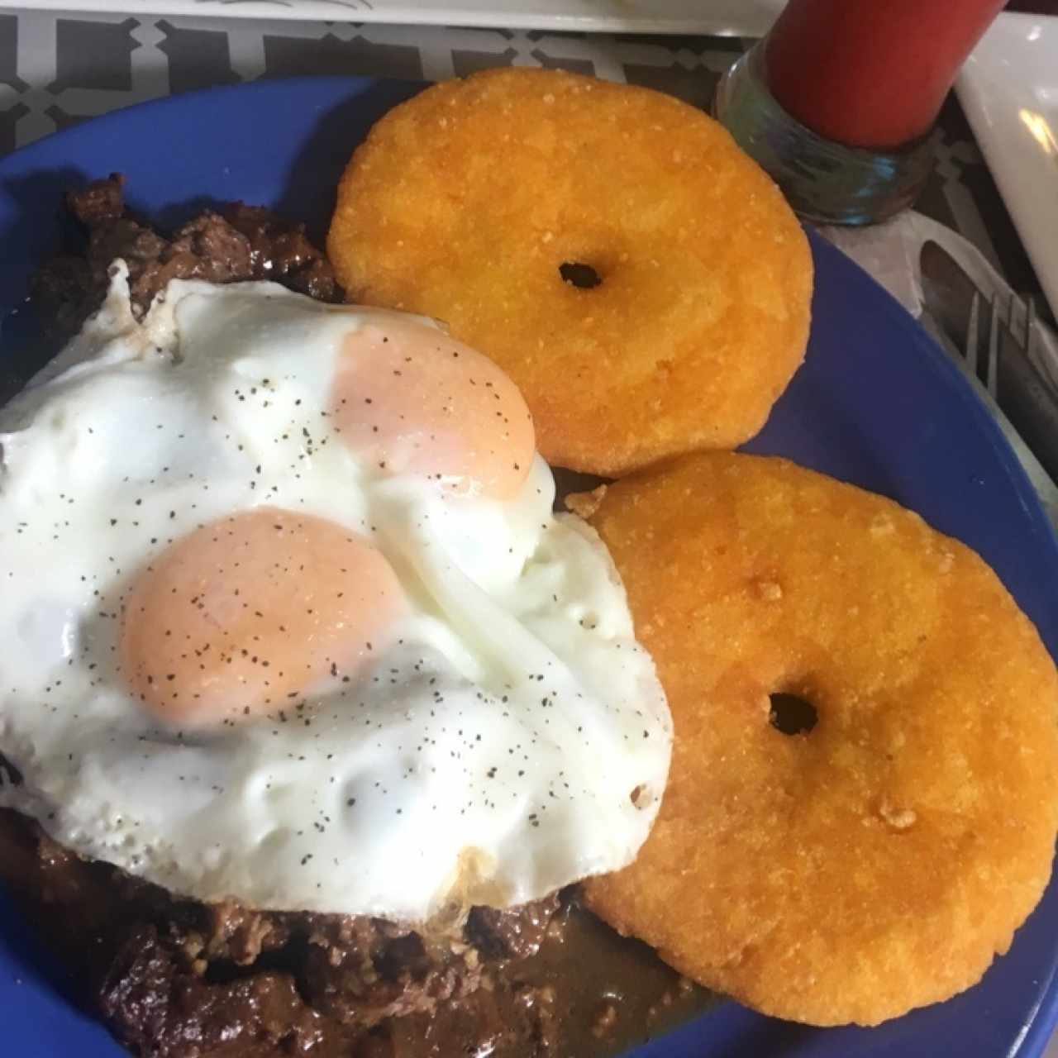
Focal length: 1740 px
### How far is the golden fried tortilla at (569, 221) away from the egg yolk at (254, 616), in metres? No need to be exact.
0.10 m

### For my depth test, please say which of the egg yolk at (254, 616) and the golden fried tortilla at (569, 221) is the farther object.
the golden fried tortilla

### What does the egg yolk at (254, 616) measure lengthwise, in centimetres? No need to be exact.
4 cm

